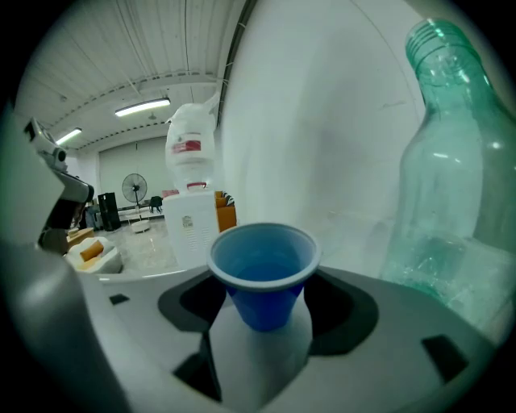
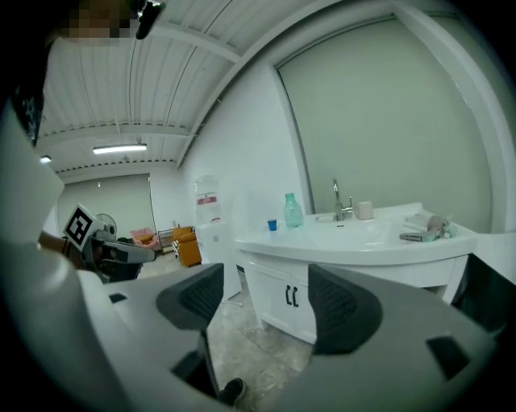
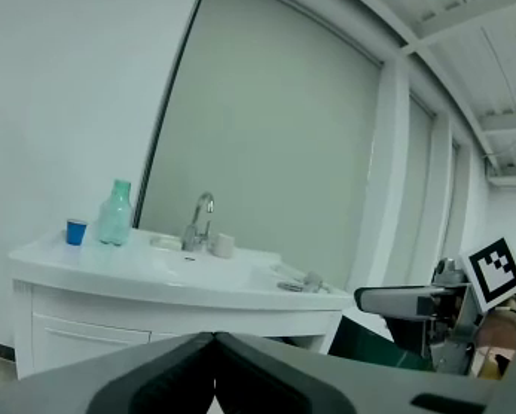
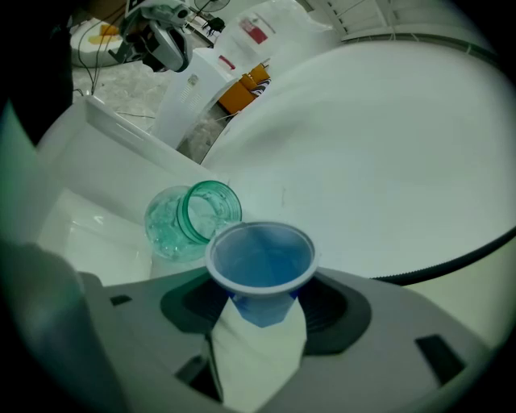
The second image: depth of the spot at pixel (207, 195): 117.4 cm
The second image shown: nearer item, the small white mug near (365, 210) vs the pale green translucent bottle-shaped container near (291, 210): the small white mug
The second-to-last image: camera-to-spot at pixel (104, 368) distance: 5.5 cm
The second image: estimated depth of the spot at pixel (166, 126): 197.3 cm
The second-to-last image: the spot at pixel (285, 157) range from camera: 134.8 cm
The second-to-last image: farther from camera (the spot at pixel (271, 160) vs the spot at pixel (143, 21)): the spot at pixel (271, 160)
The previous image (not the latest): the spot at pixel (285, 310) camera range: 63.4 cm
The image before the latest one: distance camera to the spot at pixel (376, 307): 22.1 cm
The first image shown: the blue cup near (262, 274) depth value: 10.2 cm
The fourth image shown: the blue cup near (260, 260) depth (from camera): 10.4 cm
